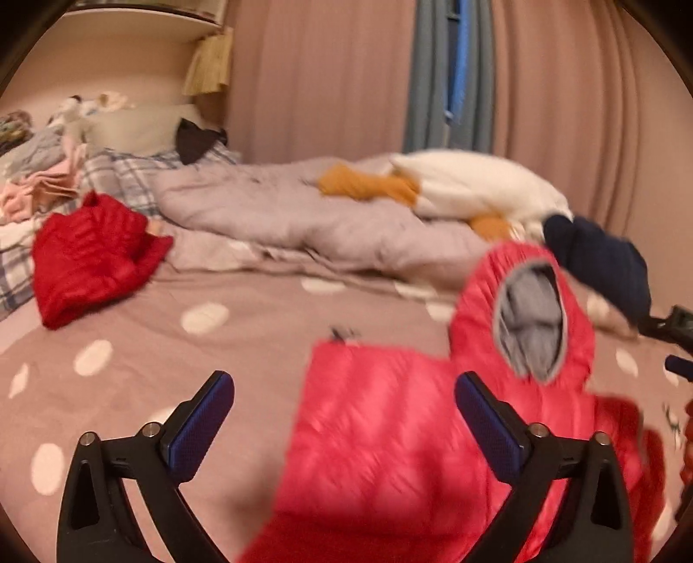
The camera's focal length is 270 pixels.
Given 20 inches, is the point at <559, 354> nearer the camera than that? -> Yes
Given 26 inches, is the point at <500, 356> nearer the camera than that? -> Yes
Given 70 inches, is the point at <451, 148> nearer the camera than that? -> Yes
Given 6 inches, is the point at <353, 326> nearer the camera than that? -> No
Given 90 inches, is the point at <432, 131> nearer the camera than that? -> Yes
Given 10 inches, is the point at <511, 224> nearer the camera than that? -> No
